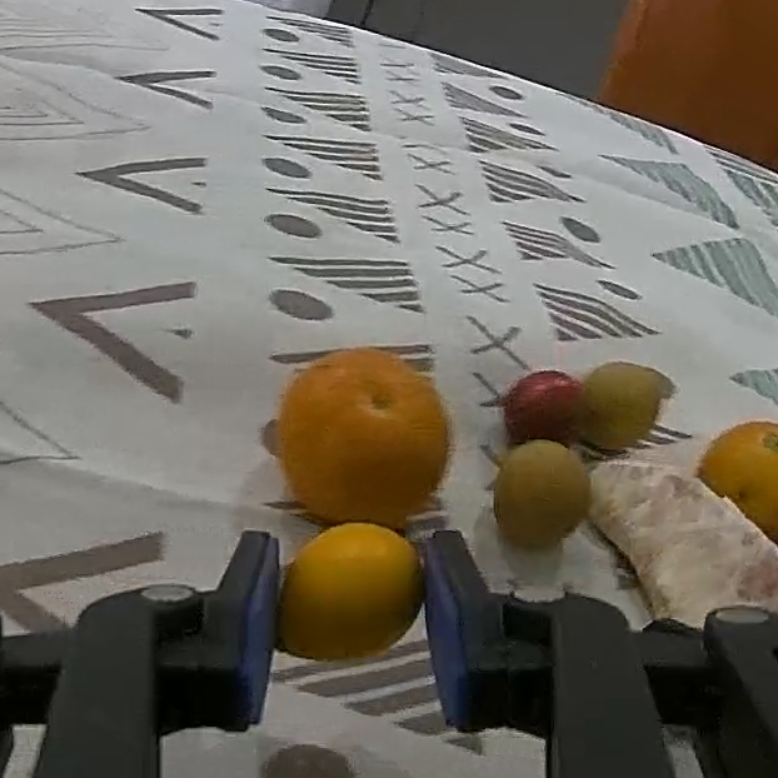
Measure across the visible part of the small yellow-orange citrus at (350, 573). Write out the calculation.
True span: about 2.1 cm
Edges: (350, 523), (350, 661)
Span in the image = 661 - 523 = 138 px
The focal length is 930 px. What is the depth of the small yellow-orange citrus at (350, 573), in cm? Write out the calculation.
Distance = focal length * true span / span in the image = 930 * 2.1 / 138 = 14.2 cm
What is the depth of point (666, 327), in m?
0.334
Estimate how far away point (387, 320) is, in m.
0.283
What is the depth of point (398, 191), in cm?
36.2
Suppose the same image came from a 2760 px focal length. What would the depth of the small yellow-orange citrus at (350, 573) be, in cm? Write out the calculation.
Distance = focal length * true span / span in the image = 2760 * 2.1 / 138 = 42.0 cm
